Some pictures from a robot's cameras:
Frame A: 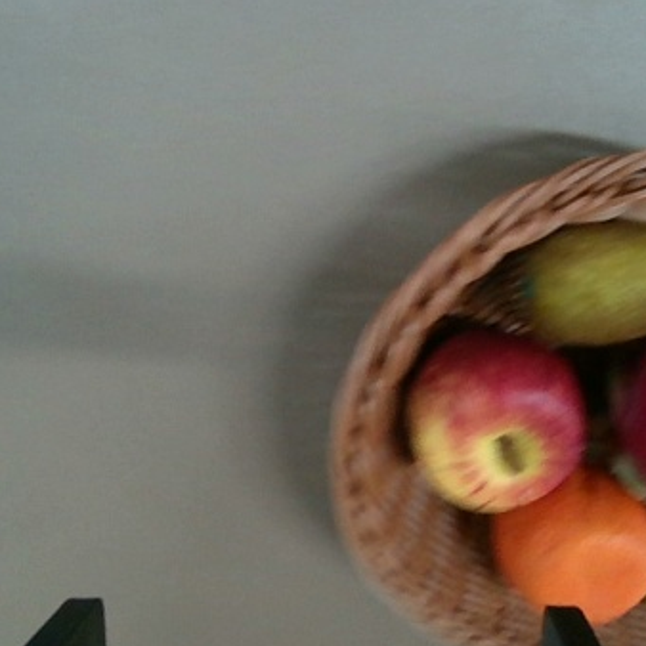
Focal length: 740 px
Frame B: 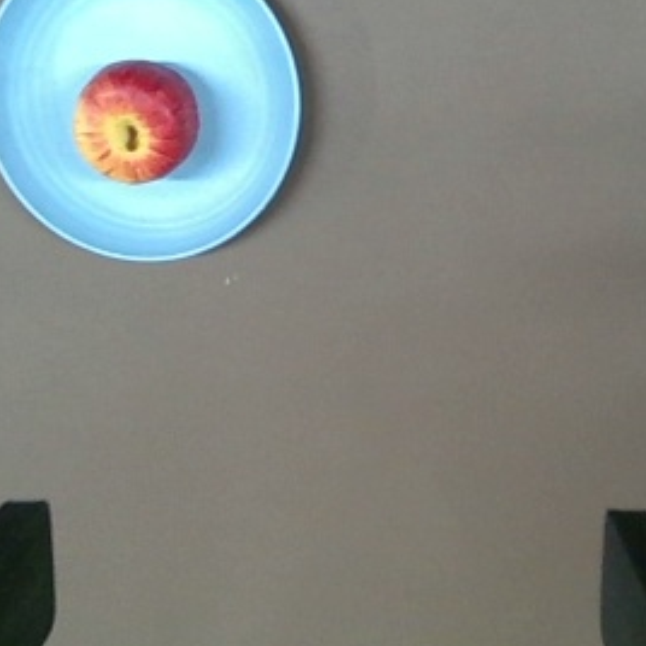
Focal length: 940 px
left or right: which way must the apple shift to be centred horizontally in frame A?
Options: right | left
left

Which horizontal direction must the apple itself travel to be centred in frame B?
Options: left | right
right

